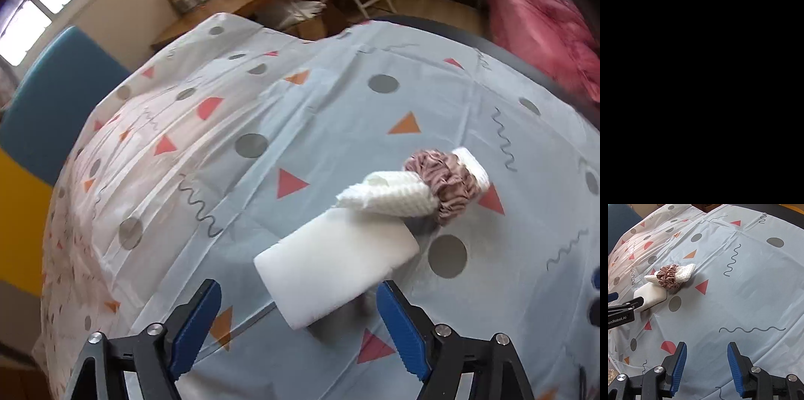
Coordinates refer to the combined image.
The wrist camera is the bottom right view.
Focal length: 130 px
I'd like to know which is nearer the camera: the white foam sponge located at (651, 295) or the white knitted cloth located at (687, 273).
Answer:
The white knitted cloth.
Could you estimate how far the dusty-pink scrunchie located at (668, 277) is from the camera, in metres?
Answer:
Approximately 0.207 metres.
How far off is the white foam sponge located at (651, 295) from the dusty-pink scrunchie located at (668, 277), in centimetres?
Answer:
Approximately 7.4 centimetres.
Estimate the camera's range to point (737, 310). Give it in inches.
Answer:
Approximately 6.9 inches.
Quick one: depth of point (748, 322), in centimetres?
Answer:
Approximately 16.1 centimetres.
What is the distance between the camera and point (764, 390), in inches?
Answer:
Approximately 2.1 inches.
